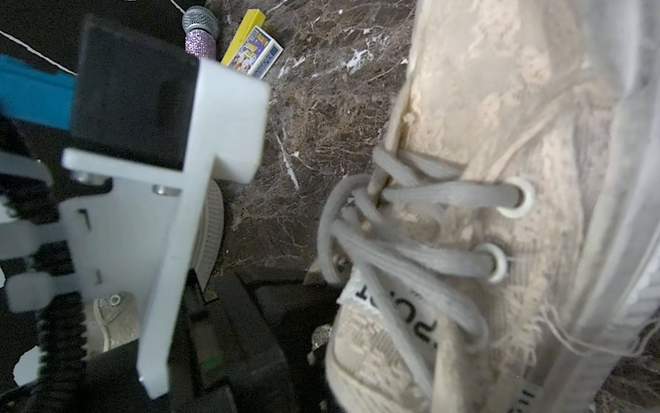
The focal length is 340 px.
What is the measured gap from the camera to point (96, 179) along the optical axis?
0.097 metres

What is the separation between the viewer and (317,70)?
0.401 metres

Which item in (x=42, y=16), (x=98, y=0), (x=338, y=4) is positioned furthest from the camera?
(x=98, y=0)

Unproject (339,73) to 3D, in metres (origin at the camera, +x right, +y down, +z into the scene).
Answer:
(0.013, -0.134, 0.376)

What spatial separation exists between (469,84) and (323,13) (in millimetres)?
395

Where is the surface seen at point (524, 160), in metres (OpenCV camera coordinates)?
(0.043, -0.009, 0.069)

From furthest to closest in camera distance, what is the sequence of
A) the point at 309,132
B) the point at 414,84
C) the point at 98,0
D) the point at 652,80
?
the point at 98,0
the point at 309,132
the point at 414,84
the point at 652,80

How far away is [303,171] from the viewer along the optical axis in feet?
1.183

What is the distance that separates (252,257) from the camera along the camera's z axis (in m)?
0.364

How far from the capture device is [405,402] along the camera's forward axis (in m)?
0.061

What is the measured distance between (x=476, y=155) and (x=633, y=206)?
38 millimetres

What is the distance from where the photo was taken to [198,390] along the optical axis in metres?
0.099

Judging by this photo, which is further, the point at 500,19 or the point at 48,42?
the point at 48,42

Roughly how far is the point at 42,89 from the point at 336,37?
34.8cm

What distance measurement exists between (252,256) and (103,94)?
0.939ft

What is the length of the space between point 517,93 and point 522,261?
0.037m

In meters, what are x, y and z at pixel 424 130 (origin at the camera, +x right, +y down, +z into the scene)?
(0.026, -0.019, 0.090)

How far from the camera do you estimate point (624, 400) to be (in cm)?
15.1

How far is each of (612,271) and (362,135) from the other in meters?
0.267

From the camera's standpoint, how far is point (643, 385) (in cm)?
14.8

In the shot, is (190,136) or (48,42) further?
(48,42)

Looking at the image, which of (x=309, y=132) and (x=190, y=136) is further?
(x=309, y=132)

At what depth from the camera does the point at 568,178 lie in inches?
2.73
